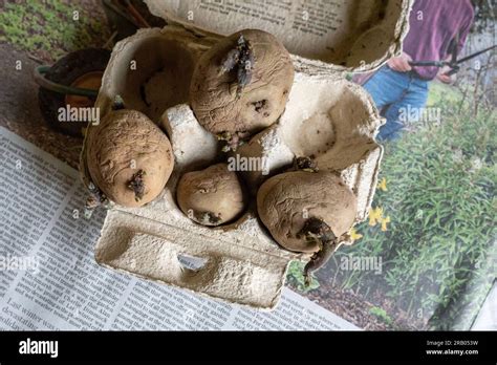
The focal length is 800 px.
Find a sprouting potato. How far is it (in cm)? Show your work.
Pixel: (241, 85)
Endpoints: (212, 132), (273, 36)
Size in the image = sqrt((273 - 212)**2 + (132 - 36)**2) = 114 px
True size ~ 6.1 cm
Depth = focal length * true size / size in the image = 800 * 6.1 / 114 = 42.8 cm
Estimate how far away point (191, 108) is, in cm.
44.4
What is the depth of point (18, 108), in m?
0.520
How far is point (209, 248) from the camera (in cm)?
45.9
